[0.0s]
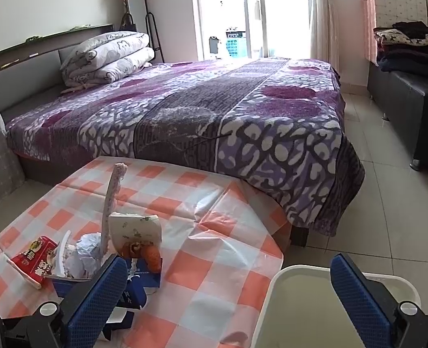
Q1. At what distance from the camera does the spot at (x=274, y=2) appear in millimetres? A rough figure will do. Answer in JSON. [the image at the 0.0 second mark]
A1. {"value_mm": 2053}

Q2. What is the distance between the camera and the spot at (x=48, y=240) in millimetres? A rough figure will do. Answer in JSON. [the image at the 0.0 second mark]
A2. {"value_mm": 356}

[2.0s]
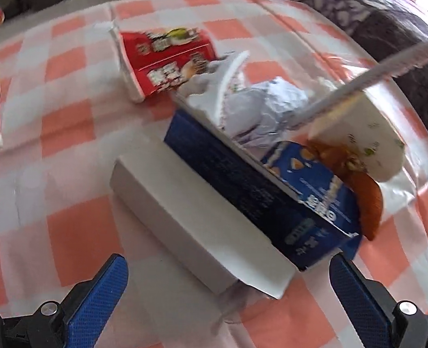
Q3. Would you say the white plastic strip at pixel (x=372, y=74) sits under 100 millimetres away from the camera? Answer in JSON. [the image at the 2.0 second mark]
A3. {"value": false}

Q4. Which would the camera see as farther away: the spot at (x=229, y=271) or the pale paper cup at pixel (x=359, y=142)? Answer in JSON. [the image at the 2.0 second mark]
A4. {"value": "pale paper cup at pixel (x=359, y=142)"}

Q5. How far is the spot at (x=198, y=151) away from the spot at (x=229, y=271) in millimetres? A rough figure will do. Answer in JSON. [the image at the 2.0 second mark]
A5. {"value_mm": 80}

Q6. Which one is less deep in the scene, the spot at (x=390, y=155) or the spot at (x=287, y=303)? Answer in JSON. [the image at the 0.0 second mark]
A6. {"value": "spot at (x=287, y=303)"}

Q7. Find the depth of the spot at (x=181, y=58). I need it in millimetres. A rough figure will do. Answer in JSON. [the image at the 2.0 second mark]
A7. {"value_mm": 211}

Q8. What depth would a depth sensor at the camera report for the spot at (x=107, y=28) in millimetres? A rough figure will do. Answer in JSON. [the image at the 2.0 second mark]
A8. {"value_mm": 293}

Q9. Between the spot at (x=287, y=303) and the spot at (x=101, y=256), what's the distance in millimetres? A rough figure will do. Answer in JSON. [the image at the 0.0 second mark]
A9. {"value_mm": 298}

